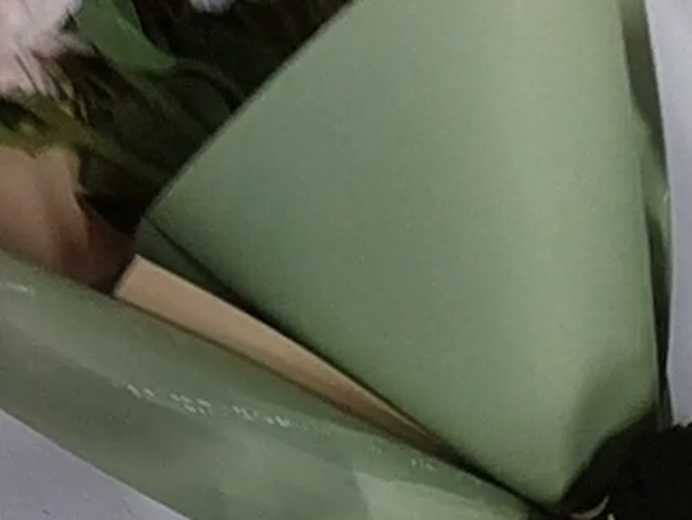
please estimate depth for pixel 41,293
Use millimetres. 110 millimetres
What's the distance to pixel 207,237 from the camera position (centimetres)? 13.0 centimetres
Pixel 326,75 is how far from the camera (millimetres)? 116 millimetres
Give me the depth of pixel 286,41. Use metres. 0.161 metres
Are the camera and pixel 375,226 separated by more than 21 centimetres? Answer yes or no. no
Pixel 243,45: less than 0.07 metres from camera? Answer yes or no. no
